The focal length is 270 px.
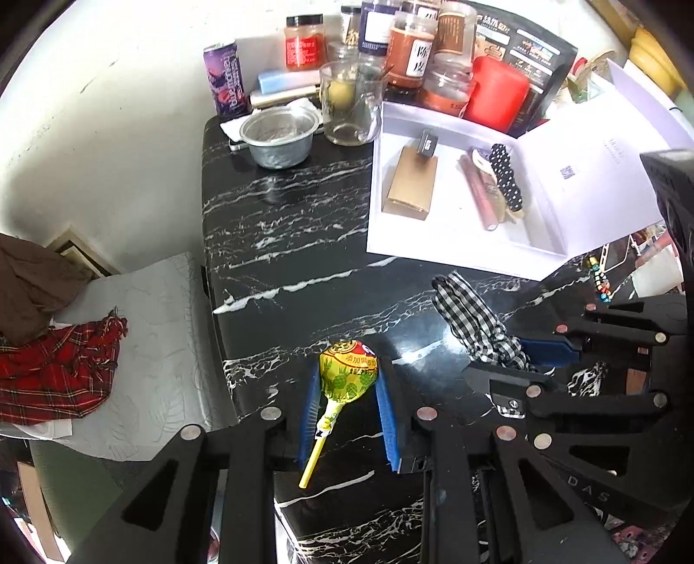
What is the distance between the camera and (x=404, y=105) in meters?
0.298

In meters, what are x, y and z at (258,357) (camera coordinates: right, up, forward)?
(-0.076, -0.055, 0.218)

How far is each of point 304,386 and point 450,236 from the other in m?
0.191

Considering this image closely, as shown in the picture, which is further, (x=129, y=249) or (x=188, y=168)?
(x=129, y=249)

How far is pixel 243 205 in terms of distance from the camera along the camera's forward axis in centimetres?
28.1

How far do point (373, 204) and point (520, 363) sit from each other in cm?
18.7

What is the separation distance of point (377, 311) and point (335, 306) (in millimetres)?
39

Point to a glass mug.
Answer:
[351, 104]

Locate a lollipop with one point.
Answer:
(348, 369)

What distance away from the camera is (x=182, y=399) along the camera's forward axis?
439mm

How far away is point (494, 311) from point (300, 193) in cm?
25.2

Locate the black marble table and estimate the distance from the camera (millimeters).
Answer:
(282,243), 263 millimeters

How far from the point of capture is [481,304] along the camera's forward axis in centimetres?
13.5

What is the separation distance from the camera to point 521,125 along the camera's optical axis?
0.362m

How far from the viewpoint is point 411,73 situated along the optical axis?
0.868ft

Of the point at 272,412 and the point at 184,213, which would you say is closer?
the point at 272,412

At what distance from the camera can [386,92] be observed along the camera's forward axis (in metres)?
0.290

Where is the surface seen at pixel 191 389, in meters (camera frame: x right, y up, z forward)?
(-0.313, -0.196, 0.450)

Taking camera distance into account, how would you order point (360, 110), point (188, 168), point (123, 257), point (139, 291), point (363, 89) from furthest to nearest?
point (123, 257) → point (139, 291) → point (188, 168) → point (360, 110) → point (363, 89)

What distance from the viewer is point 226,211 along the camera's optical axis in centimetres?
27.7

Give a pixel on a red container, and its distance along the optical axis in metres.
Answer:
(499,93), 0.273 metres

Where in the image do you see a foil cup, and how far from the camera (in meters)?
[278, 135], 0.317 meters

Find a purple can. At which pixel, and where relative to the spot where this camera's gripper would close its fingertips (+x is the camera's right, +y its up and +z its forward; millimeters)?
(226, 80), offset (-192, 375, 161)
